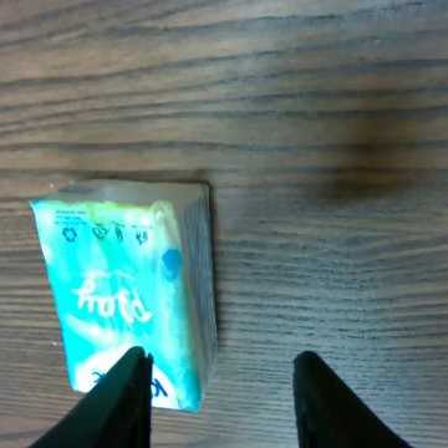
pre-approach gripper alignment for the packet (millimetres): left by 32, then up by 21
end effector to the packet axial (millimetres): 33
